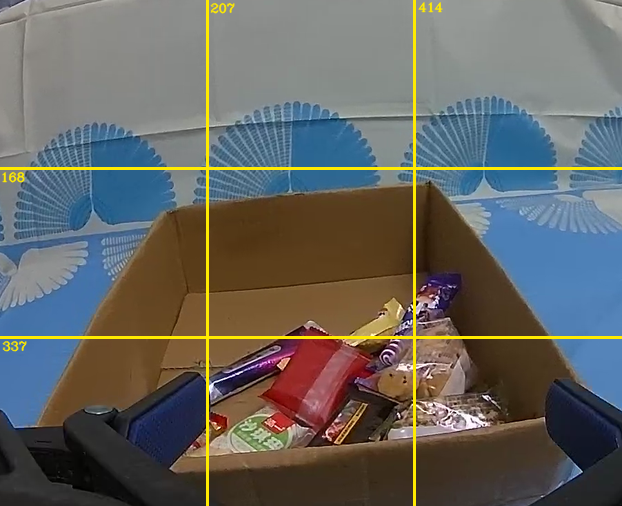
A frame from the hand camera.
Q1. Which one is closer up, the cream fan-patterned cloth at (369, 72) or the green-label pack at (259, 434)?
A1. The green-label pack

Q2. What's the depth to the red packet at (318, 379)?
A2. 373 mm

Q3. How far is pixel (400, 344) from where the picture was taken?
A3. 373 mm

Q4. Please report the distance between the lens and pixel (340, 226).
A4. 521 mm

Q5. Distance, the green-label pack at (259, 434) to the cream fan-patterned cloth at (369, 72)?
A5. 560 mm

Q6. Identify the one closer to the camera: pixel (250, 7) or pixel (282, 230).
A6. Pixel (282, 230)

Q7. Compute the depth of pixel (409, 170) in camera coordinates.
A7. 754 mm

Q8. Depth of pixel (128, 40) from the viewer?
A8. 681 mm

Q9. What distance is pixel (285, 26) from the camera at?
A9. 695 mm

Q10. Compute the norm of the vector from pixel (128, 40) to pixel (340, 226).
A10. 443 mm

